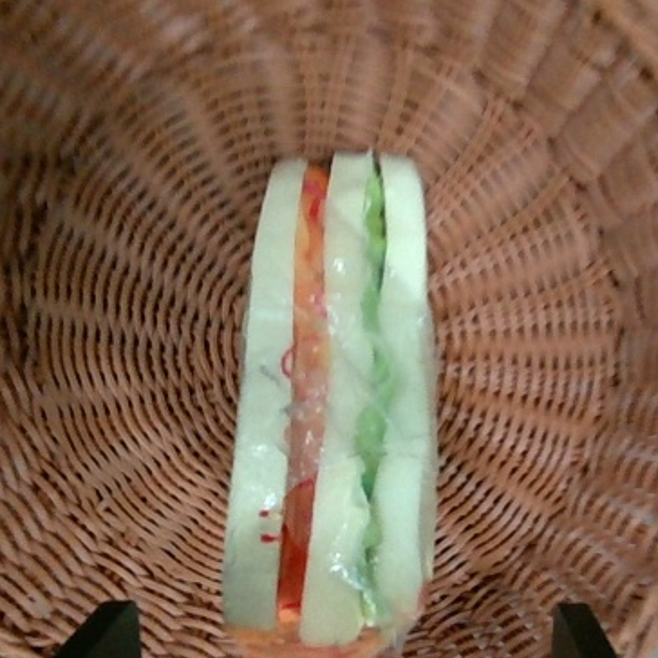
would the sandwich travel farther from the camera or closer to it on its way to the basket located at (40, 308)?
Farther
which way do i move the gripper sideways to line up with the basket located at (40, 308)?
Left
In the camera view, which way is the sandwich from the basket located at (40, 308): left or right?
Right
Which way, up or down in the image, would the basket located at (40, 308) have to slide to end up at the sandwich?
Down
